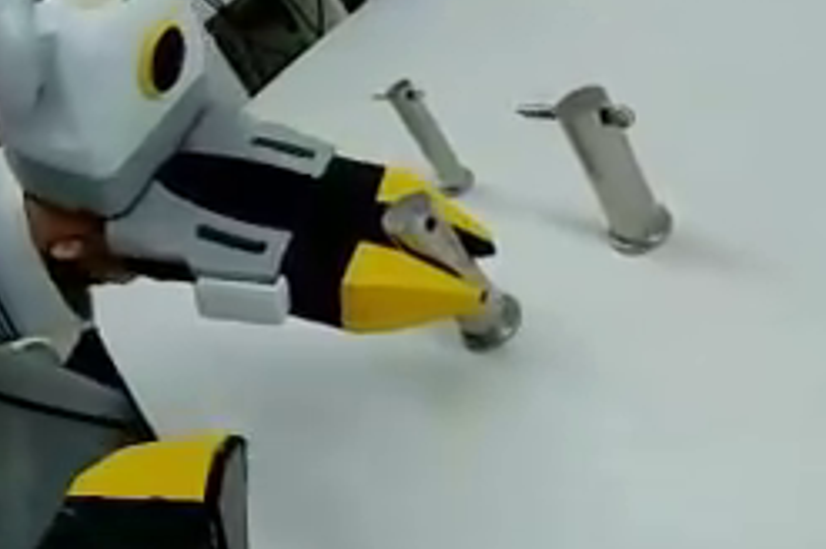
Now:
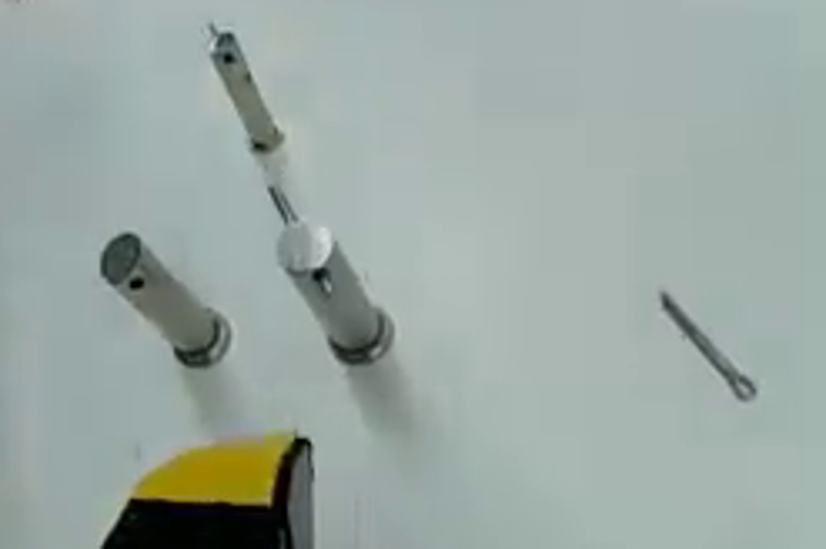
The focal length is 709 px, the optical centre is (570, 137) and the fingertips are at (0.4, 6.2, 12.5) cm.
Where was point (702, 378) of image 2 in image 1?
out of view
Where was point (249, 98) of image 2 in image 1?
[433, 139]
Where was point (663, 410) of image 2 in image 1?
out of view
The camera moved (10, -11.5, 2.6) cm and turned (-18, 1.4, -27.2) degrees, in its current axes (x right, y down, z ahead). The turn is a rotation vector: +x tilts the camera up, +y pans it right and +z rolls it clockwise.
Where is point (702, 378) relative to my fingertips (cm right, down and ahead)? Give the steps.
Match in image 1: out of view, so can't triangulate
Estimated depth ≈ 24.0 cm
Right of the camera ≈ 4.7 cm
Down from the camera ≈ 8.6 cm
Offset = (right, down, depth) − fingertips = (4.7, 8.6, 24.0) − (0.4, 6.2, 12.5) = (4.3, 2.4, 11.5) cm
Between the fingers? no
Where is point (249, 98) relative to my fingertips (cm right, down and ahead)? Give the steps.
Match in image 1: (433, 139)
Lens distortion: large, but it mostly cancels out here
Corrected for the turn = (433, 139) rotated by (18, -1.4, 27.2) degrees = (476, -157)
Disparity in y = -157 − 98 = -255 px
Pixels from centre = -157 − 137 = -294 px
Depth = (focal length × move down − pixels from centre × move ahead) ÷ disparity = (709 × (-11.5) − (-294) × 2.6) ÷ (-255) = (-8153.5 − (-764.4)) ÷ (-255) = -7389.1 ÷ (-255) = 29.0 cm
Right of the camera ≈ -14.2 cm
Down from the camera ≈ -1.7 cm
Offset = (right, down, depth) − fingertips = (-14.2, -1.7, 29.0) − (0.4, 6.2, 12.5) = (-14.6, -7.9, 16.5) cm
Between the fingers? no
